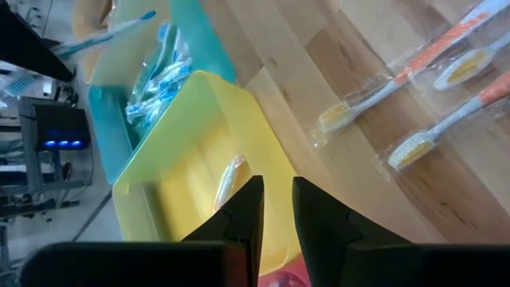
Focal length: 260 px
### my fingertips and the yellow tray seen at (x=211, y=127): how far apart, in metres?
0.229

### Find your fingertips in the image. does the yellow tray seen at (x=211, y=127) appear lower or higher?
higher

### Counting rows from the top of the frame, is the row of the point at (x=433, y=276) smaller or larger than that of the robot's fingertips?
larger

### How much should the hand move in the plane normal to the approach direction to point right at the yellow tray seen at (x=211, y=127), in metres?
0.068 to the left; 0.033 down

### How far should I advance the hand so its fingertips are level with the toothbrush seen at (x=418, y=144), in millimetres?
75

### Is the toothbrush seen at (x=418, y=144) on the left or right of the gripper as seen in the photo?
right

